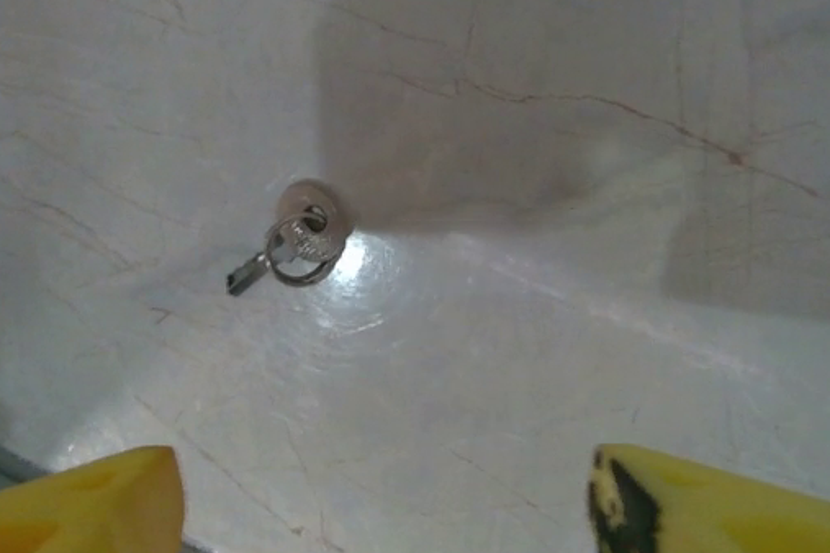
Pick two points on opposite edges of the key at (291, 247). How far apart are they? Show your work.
Actual size ≈ 1.5 cm
Edges: (268, 232), (329, 273)
Size in the image = √((329 - 268)² + (273 - 232)²) = 73 px
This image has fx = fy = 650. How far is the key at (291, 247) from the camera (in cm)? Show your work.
Distance from the camera = focal length × actual size / size in the image = 650 × 1.5 / 73 = 13.4 cm
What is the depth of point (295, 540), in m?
0.167
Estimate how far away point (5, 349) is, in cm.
16.7
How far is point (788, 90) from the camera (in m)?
0.099
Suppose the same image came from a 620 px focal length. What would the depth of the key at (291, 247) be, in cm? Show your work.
Distance from the camera = focal length × actual size / size in the image = 620 × 1.5 / 73 = 12.7 cm
